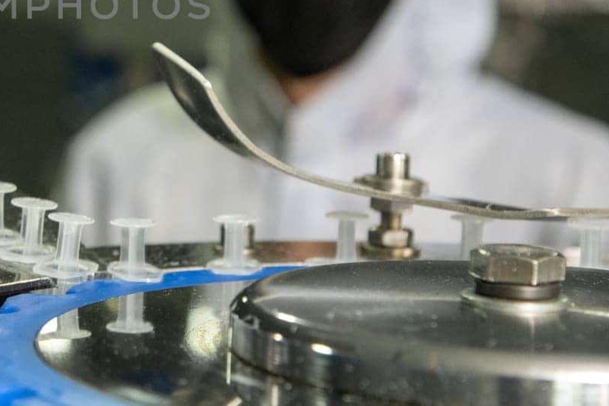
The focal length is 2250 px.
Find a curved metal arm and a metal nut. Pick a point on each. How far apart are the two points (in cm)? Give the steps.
Curved metal arm: at (242, 145), depth: about 84.6 cm
Metal nut: at (517, 264), depth: about 76.6 cm
Difference across the image: about 9.4 cm
Depth difference = 84.6 - 76.6 = 8.0 cm
Straight-line distance = sqrt(difference across the image^2 + depth difference^2) = sqrt(9.4^2 + 8.0^2) = 12.3 cm
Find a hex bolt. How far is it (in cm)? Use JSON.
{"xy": [391, 210], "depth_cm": 91.7}
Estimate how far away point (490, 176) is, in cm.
186.6
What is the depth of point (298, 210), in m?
1.859
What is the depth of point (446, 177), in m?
1.872
